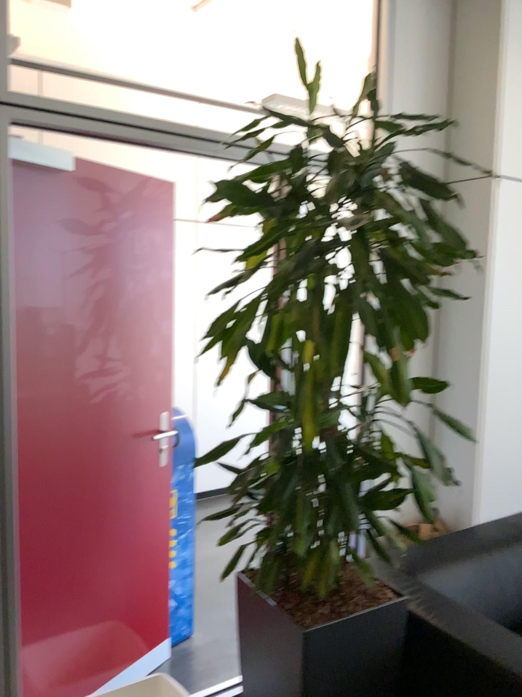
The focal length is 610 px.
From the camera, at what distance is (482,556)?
2.43 metres

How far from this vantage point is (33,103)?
71.1 inches

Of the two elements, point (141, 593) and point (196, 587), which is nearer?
point (141, 593)

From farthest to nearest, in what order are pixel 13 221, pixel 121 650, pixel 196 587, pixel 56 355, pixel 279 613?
pixel 196 587 > pixel 121 650 > pixel 56 355 > pixel 13 221 > pixel 279 613

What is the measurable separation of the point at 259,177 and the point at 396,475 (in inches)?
38.0

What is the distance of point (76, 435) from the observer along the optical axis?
223 cm

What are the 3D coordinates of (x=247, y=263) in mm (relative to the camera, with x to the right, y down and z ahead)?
(-38, -243, 1761)

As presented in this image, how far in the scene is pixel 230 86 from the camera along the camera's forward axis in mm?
4555

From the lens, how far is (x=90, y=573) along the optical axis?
2.33 m

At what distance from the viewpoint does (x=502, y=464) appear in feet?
9.32

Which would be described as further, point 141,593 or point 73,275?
point 141,593

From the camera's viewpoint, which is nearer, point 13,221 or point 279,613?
point 279,613

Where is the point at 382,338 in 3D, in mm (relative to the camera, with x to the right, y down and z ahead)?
(348, -29, 1758)

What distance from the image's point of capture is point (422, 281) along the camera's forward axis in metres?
1.58

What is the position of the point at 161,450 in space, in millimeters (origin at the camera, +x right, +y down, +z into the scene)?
(-434, 445, 2683)

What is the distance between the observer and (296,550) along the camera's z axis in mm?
1685

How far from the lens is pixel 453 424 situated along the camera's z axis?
2.73 metres

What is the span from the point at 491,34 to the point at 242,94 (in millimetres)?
2418

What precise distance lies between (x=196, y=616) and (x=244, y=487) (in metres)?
1.71

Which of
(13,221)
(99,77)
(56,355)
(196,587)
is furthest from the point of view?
(99,77)

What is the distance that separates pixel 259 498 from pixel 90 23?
3.58m

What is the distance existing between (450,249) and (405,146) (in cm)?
111

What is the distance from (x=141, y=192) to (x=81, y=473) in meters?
1.11
